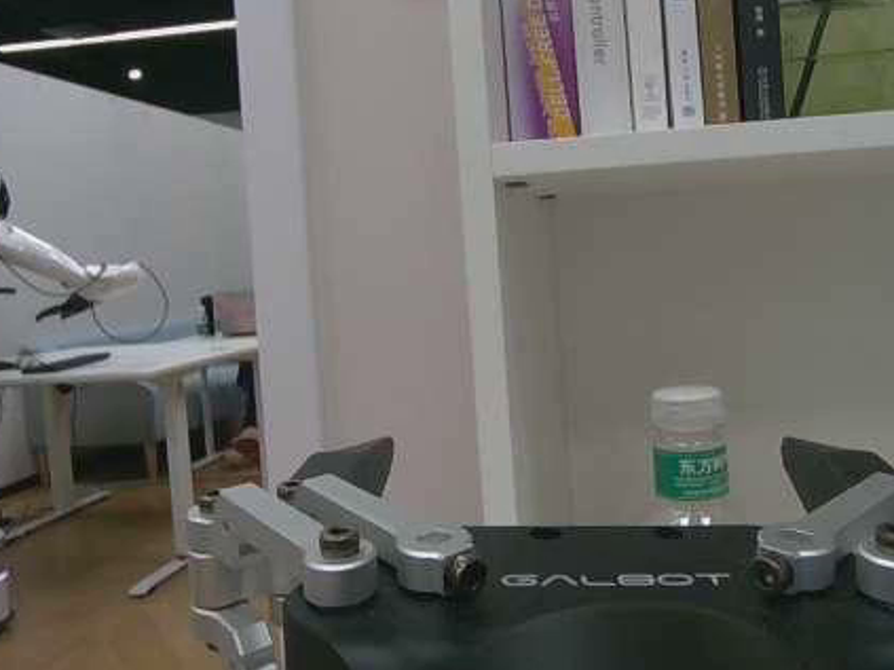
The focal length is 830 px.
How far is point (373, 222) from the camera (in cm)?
70.6
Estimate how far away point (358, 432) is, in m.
0.72
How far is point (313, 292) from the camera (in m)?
0.71
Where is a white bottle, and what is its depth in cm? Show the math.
Pixel: (692, 474)
Endpoints: (654, 456), (725, 456)
Size in the image = 725 - 654 = 71 px
Physical size ≈ 3.9 cm
Distance from the camera = focal length · physical size / size in the image = 830 · 3.9 / 71 = 45.6 cm
